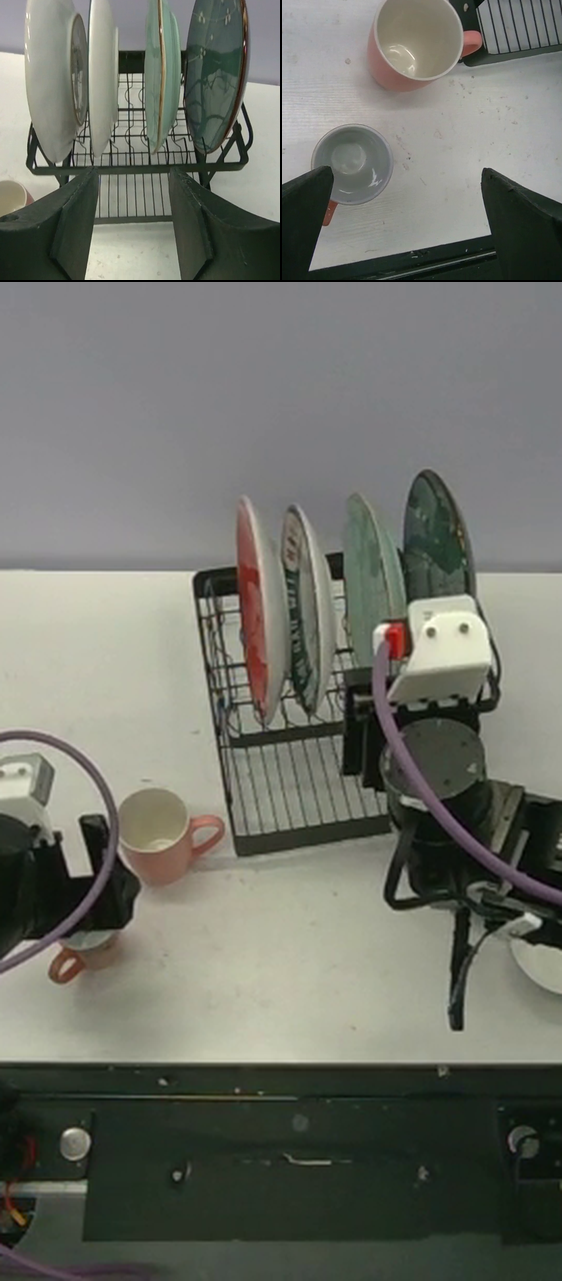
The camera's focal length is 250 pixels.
I need to center on the white orange-handled mug @ <352, 163>. Shift left or right?
left

How far do I need to slide sideways to line up with the pink mug @ <417, 38> (inches)?
0.2 inches to the right

How far is the white orange-handled mug @ <352, 163> beyond where the jaws currently end, along the gripper axis (inches)?
~3.3 inches

i need the depth for the pink mug @ <417, 38>
Answer in inches.
~11.1 inches

